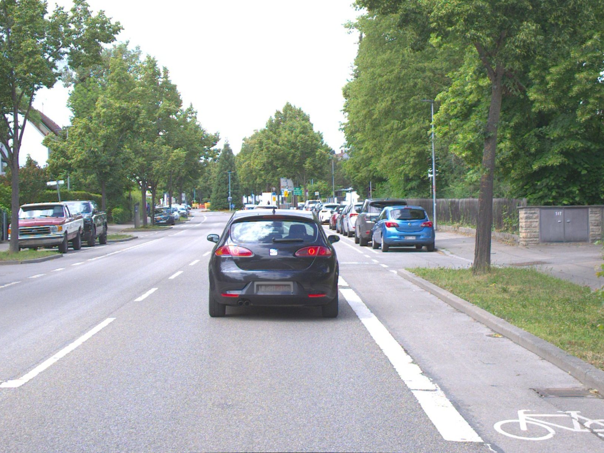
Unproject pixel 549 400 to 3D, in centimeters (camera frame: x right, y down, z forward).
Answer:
(197, 137, 1031)

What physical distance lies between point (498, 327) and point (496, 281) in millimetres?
7925

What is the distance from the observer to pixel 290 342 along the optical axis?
1449 centimetres

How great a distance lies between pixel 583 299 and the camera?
65.1 feet

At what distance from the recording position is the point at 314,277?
1645cm

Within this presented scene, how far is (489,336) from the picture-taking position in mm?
15050

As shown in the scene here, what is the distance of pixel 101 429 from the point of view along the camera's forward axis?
8.74 m

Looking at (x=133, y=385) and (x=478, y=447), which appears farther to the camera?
(x=133, y=385)

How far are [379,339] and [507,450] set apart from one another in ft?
21.7

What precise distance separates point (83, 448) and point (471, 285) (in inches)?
610

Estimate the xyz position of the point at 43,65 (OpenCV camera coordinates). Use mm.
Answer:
(-7911, -4894, 39467)

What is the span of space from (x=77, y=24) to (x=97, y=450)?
3521cm

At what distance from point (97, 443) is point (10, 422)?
0.97 m

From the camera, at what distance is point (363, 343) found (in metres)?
14.3

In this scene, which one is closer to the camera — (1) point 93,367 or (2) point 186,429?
(2) point 186,429

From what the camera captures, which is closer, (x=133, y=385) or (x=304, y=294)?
(x=133, y=385)

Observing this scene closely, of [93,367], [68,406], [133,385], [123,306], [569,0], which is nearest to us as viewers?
[68,406]

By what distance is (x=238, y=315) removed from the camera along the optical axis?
57.2ft

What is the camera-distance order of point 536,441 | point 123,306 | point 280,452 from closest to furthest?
point 280,452 → point 536,441 → point 123,306

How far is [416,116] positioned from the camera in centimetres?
6619

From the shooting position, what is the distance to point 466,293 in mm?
20879

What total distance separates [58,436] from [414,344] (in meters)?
6.44

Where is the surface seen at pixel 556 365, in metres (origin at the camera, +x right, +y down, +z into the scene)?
(2.44, 1.32, 12.44)
